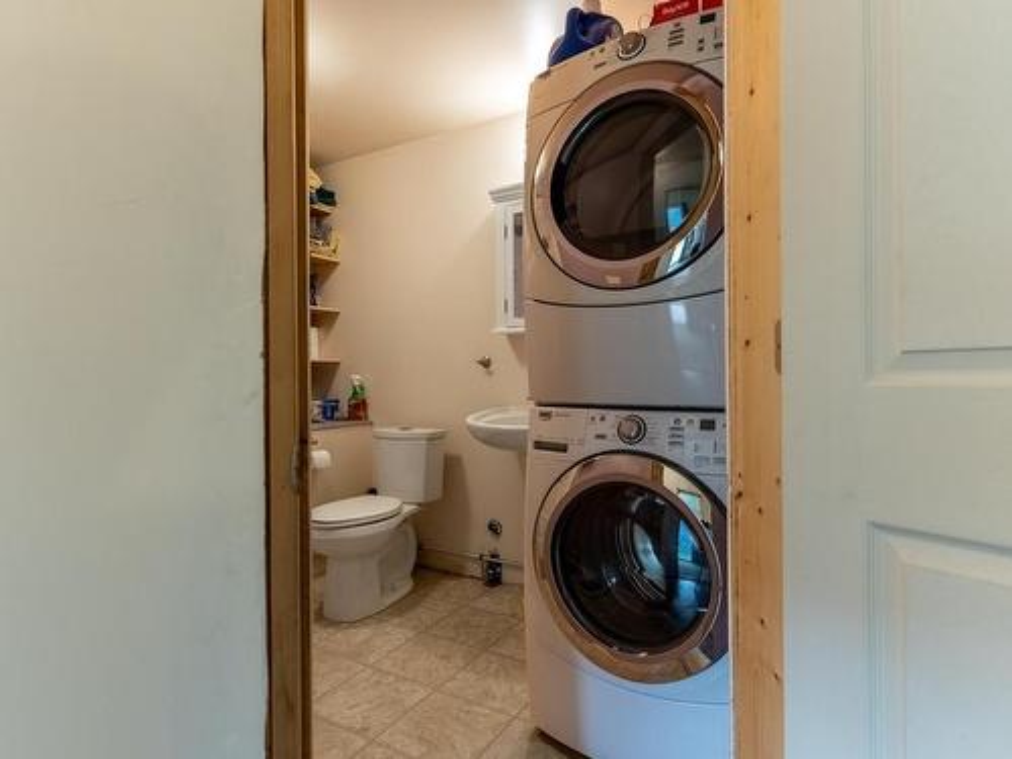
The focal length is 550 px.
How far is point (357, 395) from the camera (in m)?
3.016
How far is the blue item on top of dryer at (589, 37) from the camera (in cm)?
155.9
